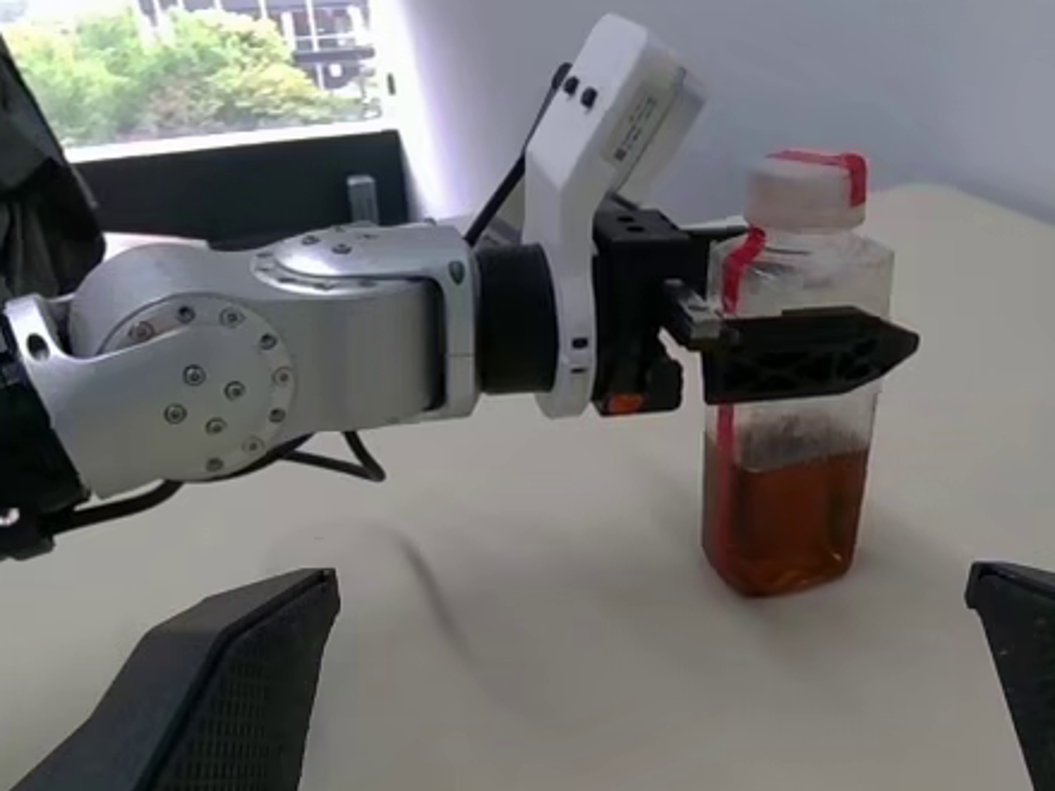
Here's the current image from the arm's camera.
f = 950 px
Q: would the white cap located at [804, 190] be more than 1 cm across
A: Yes.
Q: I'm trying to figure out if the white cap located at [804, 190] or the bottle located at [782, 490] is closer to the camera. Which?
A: white cap
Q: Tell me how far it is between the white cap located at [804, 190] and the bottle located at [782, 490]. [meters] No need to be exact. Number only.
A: 0.11
